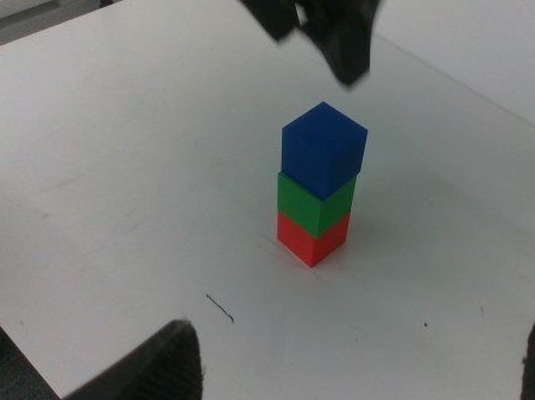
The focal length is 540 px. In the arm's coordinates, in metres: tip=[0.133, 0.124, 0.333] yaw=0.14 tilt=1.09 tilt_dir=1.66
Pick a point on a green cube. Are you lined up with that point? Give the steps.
Green cube: pixel (314, 213)
Going straight down, the gripper lands: below the picture
Offset right in the picture ≈ -0.003 m
Offset up in the picture ≈ 0.254 m
Picture right, in the arm's axes = (cos(yaw), sin(yaw)) = (cos(0.14), sin(0.14)) = (0.990, 0.140)
Picture up, in the arm's axes = (-sin(yaw), cos(yaw)) = (-0.140, 0.990)
Move = offset right × picture right + offset up × picture up = -0.003 × (0.990, 0.140) + 0.254 × (-0.140, 0.990) = (-0.039, 0.251) m
Goal = tip + move = (0.133, 0.124) + (-0.039, 0.251) = (0.094, 0.375) m
Length of the move = √((-0.039)² + 0.251²) = 0.254 m
Lined up (within 0.02 m)? 0.254 ≥ 0.02, so no
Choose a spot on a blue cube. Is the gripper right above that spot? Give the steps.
Blue cube: pixel (325, 138)
Going straight down, the gripper lands: below the picture
Offset right in the picture ≈ 0.000 m
Offset up in the picture ≈ 0.265 m
Picture right, in the arm's axes = (cos(yaw), sin(yaw)) = (cos(0.14), sin(0.14)) = (0.990, 0.140)
Picture up, in the arm's axes = (-sin(yaw), cos(yaw)) = (-0.140, 0.990)
Move = offset right × picture right + offset up × picture up = 0.000 × (0.990, 0.140) + 0.265 × (-0.140, 0.990) = (-0.037, 0.262) m
Goal = tip + move = (0.133, 0.124) + (-0.037, 0.262) = (0.096, 0.386) m
Length of the move = √((-0.037)² + 0.262²) = 0.265 m
Lined up (within 0.02 m)? 0.265 ≥ 0.02, so no
